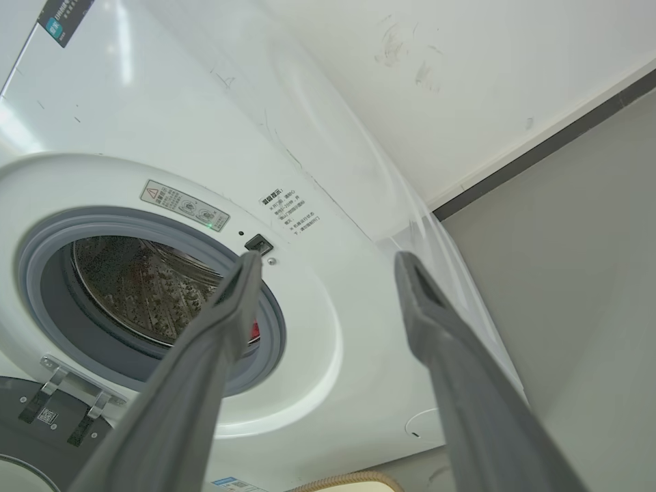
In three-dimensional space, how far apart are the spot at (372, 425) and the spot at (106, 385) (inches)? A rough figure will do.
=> 17 inches
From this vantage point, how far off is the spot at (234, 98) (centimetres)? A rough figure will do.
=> 25 centimetres
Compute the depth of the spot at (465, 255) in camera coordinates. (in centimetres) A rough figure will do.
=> 84 centimetres
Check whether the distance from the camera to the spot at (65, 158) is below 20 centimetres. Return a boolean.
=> false
